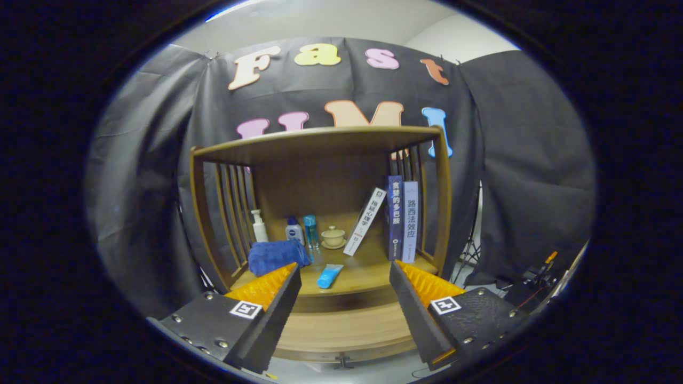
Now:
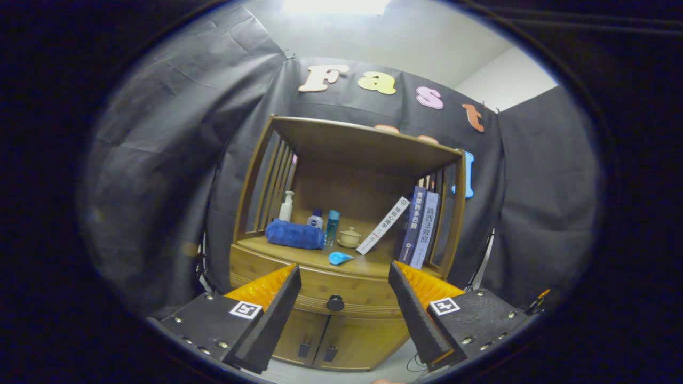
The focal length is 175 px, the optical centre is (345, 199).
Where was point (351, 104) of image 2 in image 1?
[292, 87]
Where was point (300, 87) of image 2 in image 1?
[229, 85]
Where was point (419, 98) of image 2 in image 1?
[370, 62]
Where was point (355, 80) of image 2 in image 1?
[290, 59]
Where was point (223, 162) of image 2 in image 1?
[181, 198]
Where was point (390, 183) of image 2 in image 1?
[359, 164]
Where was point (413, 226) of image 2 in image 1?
[395, 221]
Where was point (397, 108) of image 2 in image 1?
[347, 76]
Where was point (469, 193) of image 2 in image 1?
[449, 152]
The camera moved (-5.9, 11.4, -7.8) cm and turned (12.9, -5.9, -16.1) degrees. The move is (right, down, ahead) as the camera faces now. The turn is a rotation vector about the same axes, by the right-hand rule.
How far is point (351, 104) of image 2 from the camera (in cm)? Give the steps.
Same point in image 1: (292, 87)
Lens distortion: too large to triangulate
Estimated depth ≈ 80.8 cm
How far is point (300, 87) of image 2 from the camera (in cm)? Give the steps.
Same point in image 1: (229, 85)
Lens distortion: too large to triangulate
Estimated depth ≈ 80.7 cm
